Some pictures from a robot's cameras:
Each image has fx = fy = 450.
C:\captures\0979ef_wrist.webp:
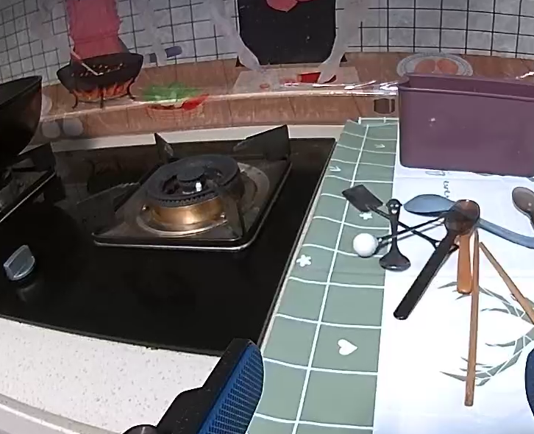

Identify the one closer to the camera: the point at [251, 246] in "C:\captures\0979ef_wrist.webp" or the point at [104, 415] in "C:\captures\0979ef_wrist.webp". the point at [104, 415] in "C:\captures\0979ef_wrist.webp"
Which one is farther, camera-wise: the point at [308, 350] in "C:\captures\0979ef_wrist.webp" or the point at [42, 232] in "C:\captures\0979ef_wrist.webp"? the point at [42, 232] in "C:\captures\0979ef_wrist.webp"
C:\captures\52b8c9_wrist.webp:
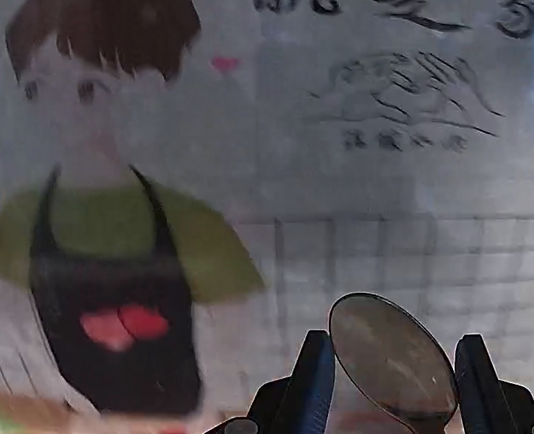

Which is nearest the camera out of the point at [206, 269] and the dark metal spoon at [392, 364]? the dark metal spoon at [392, 364]
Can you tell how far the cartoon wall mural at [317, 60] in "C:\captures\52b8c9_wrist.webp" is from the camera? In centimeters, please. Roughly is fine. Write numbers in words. thirty centimetres
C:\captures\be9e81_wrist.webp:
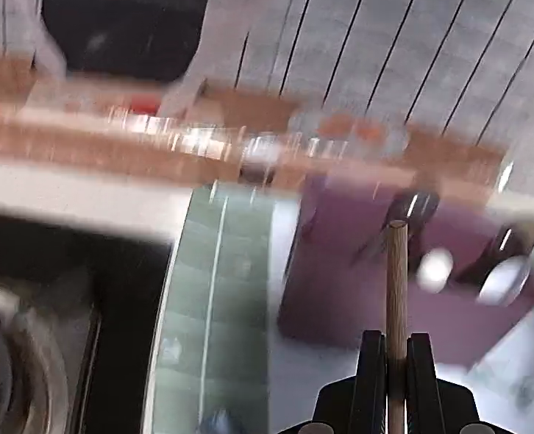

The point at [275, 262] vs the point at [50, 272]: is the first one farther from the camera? yes
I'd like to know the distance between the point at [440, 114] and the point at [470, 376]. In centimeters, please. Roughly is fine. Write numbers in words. twenty-four centimetres
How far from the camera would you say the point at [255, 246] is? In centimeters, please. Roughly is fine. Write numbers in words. forty-two centimetres
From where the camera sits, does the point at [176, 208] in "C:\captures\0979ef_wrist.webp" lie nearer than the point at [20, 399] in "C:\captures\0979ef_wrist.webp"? no
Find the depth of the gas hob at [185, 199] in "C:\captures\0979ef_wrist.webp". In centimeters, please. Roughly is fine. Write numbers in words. forty-nine centimetres
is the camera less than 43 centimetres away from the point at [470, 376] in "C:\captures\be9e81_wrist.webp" yes
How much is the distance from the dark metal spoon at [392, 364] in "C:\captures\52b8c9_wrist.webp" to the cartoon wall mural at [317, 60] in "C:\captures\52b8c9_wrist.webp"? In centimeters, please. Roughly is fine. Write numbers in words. twenty-four centimetres
